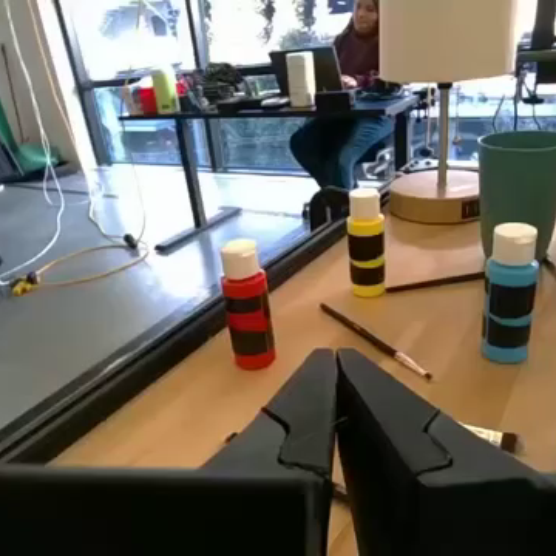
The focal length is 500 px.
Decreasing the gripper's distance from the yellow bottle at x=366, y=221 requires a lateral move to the right.
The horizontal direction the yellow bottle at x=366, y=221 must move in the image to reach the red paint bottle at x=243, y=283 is left.
